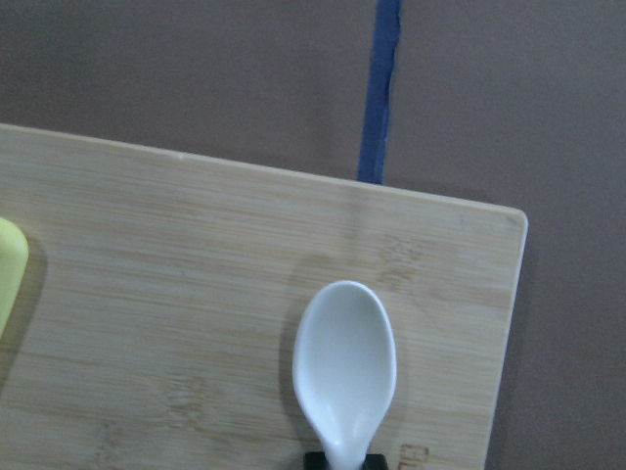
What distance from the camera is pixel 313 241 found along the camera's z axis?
16.3cm

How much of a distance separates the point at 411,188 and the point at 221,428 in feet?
0.365

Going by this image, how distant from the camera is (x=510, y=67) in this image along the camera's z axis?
17.2 cm

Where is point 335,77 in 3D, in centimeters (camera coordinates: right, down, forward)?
(0.8, -5.9, 16.9)

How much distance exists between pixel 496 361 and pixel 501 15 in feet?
0.425

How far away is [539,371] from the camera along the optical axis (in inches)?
6.92

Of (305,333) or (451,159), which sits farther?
(451,159)

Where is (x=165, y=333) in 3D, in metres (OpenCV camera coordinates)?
(-0.052, 0.034, 0.162)

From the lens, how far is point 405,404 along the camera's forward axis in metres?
0.164

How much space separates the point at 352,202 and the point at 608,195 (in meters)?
0.100

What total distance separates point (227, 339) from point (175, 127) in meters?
0.080

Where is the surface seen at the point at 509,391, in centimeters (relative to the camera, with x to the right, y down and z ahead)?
(7.5, 5.9, 17.5)

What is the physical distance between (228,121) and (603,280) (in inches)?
6.14

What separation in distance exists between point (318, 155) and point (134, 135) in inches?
2.69

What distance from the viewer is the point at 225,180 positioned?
161 mm

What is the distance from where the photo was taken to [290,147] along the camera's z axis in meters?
0.170

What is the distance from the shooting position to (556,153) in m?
0.173

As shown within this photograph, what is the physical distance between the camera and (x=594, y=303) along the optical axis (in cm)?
17.6

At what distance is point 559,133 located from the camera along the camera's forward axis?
0.173 metres
